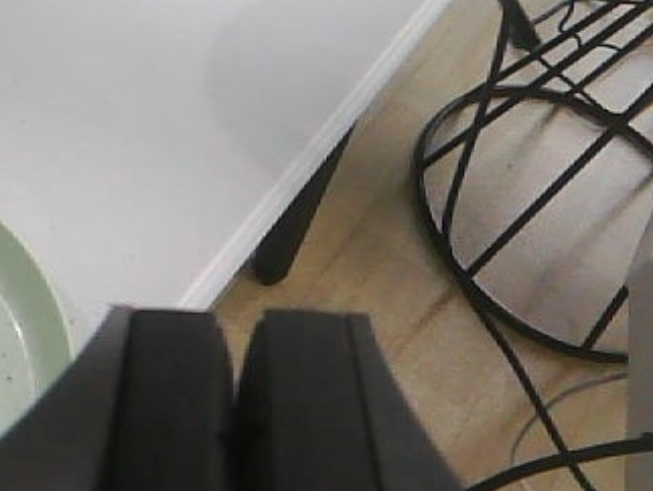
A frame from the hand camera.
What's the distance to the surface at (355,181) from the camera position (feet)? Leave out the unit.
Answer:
4.8
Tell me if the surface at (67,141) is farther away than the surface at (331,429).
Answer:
yes
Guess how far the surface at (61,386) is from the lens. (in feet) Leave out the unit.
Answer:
0.3
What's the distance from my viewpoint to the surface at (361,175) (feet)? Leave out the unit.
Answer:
4.9
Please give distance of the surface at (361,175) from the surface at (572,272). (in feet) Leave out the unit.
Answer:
1.1
